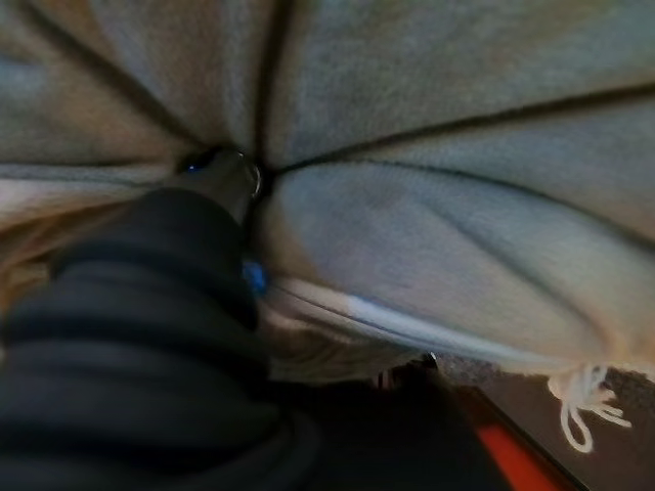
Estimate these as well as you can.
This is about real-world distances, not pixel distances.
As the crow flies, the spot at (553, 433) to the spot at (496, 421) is 16.1 centimeters.
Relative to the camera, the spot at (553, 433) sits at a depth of 83.3 centimeters.
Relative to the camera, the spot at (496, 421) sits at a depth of 97.1 centimeters.
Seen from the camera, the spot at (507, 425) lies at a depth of 95.5 centimeters.
